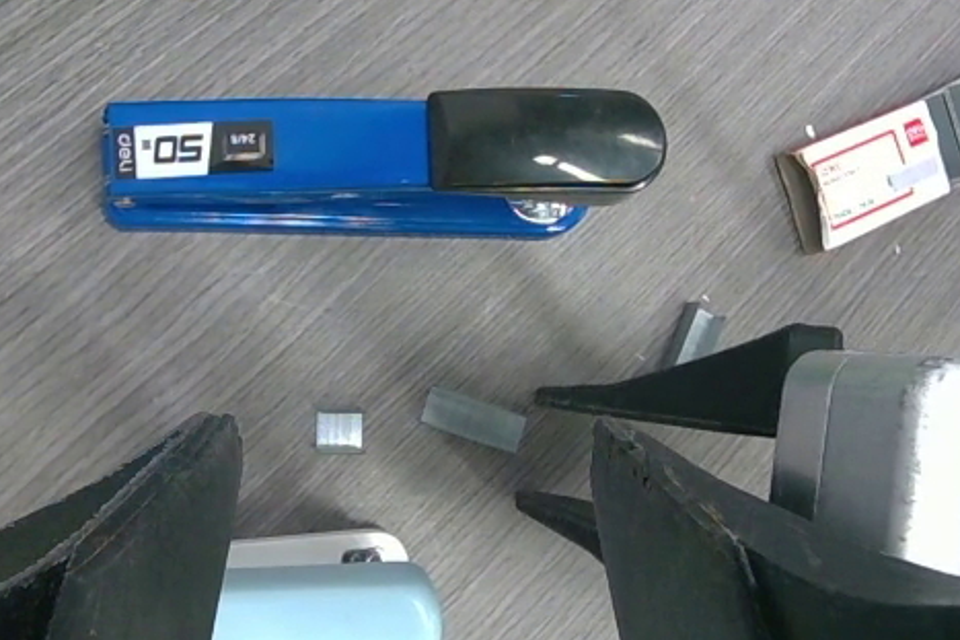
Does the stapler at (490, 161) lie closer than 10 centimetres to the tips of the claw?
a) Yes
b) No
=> a)
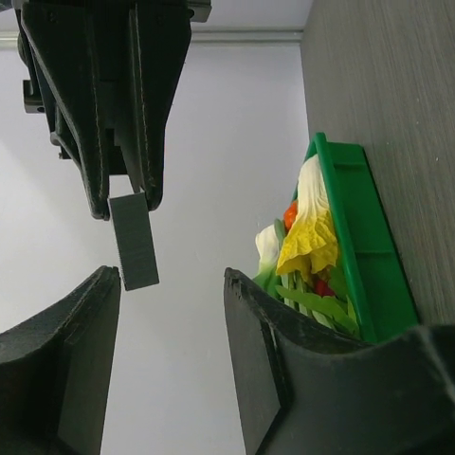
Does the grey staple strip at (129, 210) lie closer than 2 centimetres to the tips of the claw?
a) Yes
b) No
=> b)
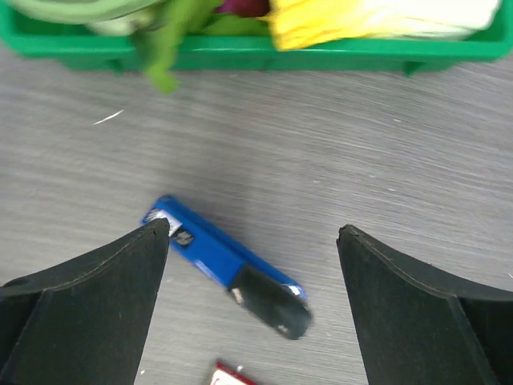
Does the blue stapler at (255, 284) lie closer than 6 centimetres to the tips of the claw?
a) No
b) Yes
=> a)
